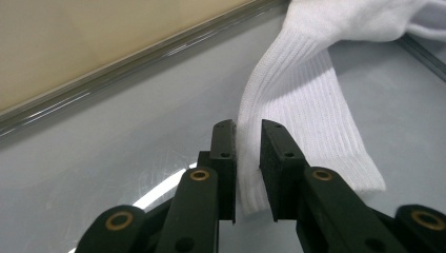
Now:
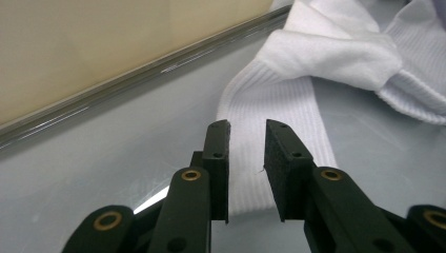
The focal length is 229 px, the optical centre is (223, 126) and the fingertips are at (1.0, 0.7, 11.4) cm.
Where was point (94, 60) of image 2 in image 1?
[95, 40]
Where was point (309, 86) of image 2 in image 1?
[329, 61]
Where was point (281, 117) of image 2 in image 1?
[301, 101]
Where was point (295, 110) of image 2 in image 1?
[317, 91]
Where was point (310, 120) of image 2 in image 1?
[334, 102]
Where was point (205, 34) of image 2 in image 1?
[216, 11]
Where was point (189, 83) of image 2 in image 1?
[200, 66]
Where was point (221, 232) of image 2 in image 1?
[228, 231]
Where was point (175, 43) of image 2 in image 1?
[182, 22]
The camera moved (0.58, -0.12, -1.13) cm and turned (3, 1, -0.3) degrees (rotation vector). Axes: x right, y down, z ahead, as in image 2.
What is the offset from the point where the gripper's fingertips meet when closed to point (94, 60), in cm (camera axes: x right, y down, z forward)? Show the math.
Same point in image 1: (95, 40)
Lens distortion: small
Without the rotation = (95, 40) rotated by (-3, -1, 0.3) degrees = (93, 52)
Disparity in y = 52 - 60 = -8 px, too small to triangulate
Depth ≈ 13.3 cm
Right of the camera = (x - centre x) * depth / focal length = (94 - 223) * 13.3 / 229 = -7.5 cm
Down from the camera = (y - centre y) * depth / focal length = (60 - 126) * 13.3 / 229 = -3.8 cm
From the fingertips = (right, down, depth) - fingertips = (-7.5, -3.8, 13.3) - (1.0, 0.7, 11.4) = (-8.5, -4.5, 1.9) cm
Would the fingertips close on that exact spot? no
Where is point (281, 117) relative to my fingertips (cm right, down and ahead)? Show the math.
Same point in image 1: (301, 101)
Lens distortion: small
Without the rotation = (301, 101) rotated by (-3, -1, 0.3) degrees = (296, 114)
Disparity in x = 296 - 281 = 15 px
Pixels from centre = 296 - 223 = 73 px
Depth = (focal length * move right - pixels from centre * move ahead) / disparity = (229 * 0.58 - 73 * (-1.13)) / 15 = (132.82 - (-82.49)) / 15 = 215.31 / 15 = 14.4 cm
Right of the camera = (x - centre x) * depth / focal length = (281 - 223) * 14.4 / 229 = 3.6 cm
Down from the camera = (y - centre y) * depth / focal length = (117 - 126) * 14.4 / 229 = -0.6 cm
From the fingertips = (right, down, depth) - fingertips = (3.6, -0.6, 14.4) - (1.0, 0.7, 11.4) = (2.6, -1.3, 3.0) cm
Would the fingertips close on that exact spot? no
